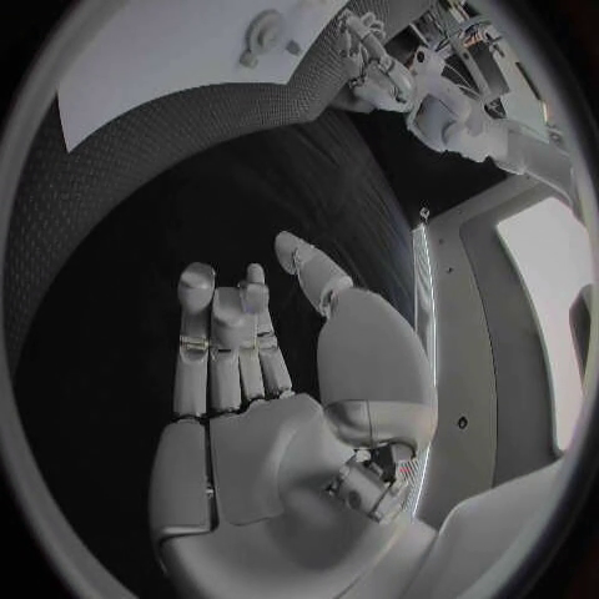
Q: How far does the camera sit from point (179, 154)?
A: Roughly 191 mm from the viewpoint.
